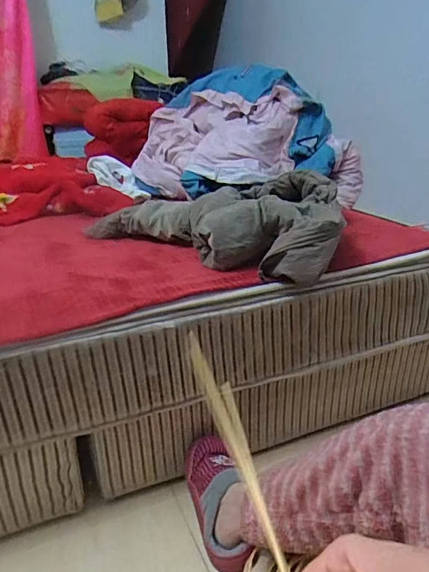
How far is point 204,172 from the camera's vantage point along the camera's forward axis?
4.538ft

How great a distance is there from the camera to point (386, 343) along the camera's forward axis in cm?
107.9

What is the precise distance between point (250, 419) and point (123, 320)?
38.9 centimetres

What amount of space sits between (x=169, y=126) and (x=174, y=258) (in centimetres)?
96.1

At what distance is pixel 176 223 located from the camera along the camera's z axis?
106.2 cm

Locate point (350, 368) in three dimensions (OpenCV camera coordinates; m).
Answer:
(0.320, 0.195, 1.067)

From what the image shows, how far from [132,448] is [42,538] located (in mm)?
226

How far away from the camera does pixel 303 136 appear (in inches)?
57.49

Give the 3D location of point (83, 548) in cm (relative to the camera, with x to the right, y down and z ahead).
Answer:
(-24.2, 48.4, 83.4)

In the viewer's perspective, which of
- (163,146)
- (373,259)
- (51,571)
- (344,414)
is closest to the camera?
(51,571)

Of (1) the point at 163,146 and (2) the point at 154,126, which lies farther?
(2) the point at 154,126

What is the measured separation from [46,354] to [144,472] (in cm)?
35.2

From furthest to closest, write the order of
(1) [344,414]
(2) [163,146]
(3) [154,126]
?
1. (3) [154,126]
2. (2) [163,146]
3. (1) [344,414]

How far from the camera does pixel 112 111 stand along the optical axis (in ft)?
7.34

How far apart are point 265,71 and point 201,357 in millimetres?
1275

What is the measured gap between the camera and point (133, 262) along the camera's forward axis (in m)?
0.99

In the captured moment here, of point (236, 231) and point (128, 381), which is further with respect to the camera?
point (236, 231)

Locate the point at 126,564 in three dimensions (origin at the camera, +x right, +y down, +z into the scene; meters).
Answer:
(-0.158, 0.499, 0.810)

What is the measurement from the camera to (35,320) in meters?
0.78

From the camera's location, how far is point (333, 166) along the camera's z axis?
1501 mm

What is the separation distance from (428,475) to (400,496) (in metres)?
0.06

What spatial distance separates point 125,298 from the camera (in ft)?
2.72

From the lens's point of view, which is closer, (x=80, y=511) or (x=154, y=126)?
(x=80, y=511)
